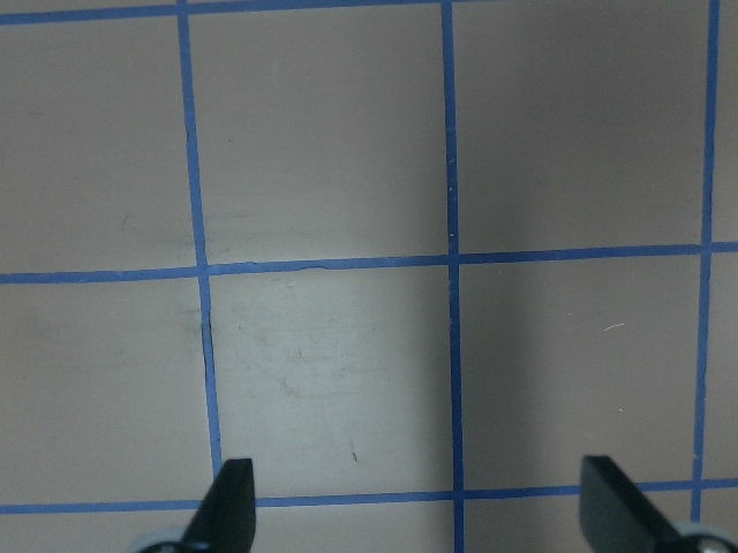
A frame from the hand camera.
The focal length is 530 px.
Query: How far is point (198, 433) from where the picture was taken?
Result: Close to 532 mm.
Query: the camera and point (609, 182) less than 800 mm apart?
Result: yes
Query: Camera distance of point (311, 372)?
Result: Looks like 525 mm.
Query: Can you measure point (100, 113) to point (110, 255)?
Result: It comes to 133 mm.
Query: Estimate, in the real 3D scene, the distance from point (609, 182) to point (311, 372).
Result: I get 338 mm.
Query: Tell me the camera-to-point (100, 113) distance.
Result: Roughly 496 mm.
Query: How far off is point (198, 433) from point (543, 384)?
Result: The distance is about 346 mm.
